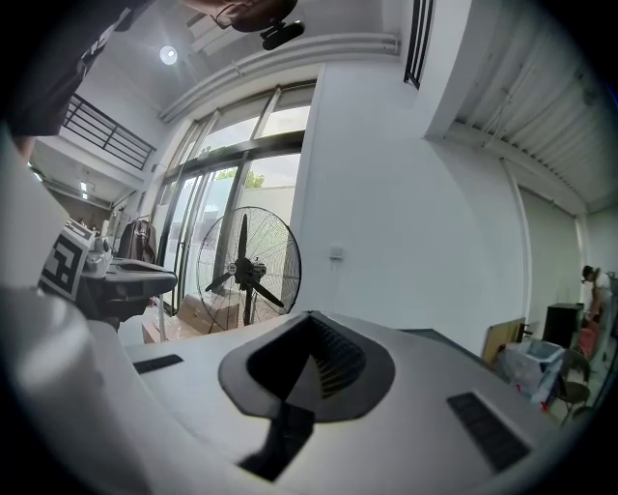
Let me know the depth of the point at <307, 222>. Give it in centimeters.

about 112.3cm

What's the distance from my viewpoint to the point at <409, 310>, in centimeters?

about 83.4cm

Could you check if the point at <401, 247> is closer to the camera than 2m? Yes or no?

yes

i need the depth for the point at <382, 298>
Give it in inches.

about 35.4in

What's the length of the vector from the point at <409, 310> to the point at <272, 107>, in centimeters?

about 347.9cm

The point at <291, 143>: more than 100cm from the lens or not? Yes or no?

yes

